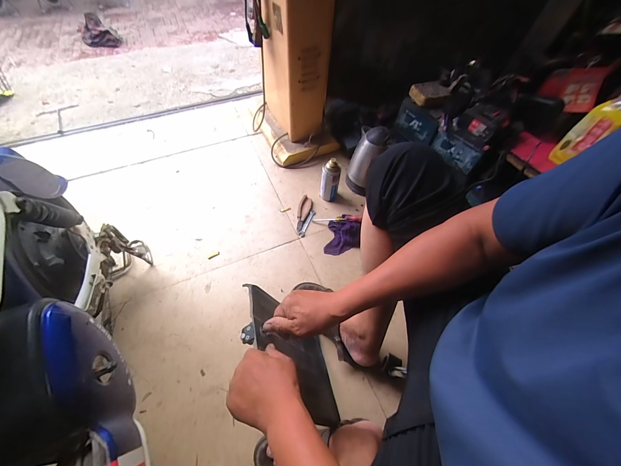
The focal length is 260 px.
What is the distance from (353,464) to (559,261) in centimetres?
45.7

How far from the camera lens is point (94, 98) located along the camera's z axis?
140.1 centimetres

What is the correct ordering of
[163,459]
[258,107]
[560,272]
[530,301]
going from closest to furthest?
1. [560,272]
2. [530,301]
3. [163,459]
4. [258,107]

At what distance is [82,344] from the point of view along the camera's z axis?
0.435m

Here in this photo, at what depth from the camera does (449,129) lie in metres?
0.813

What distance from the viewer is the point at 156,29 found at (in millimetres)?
2059

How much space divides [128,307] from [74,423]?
0.442 m

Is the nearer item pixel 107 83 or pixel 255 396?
pixel 255 396

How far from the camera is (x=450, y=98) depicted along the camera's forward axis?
34.29 inches

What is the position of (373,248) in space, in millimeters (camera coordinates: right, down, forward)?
(122, 30, 510)

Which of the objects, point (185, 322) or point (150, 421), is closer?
point (150, 421)

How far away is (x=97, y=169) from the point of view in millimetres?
1080

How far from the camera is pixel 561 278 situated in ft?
0.727

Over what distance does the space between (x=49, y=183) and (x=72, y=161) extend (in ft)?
2.050

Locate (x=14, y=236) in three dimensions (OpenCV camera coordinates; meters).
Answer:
(-0.569, 0.007, 0.506)

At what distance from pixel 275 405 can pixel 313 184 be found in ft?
2.717

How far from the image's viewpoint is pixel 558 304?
21.4 centimetres

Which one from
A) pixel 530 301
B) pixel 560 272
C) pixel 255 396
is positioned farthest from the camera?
pixel 255 396

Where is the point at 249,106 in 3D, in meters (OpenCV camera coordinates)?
(-0.294, -0.607, 1.268)

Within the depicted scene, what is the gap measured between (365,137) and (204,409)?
0.925 metres

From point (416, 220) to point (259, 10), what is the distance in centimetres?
83.0

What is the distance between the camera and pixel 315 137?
1081mm
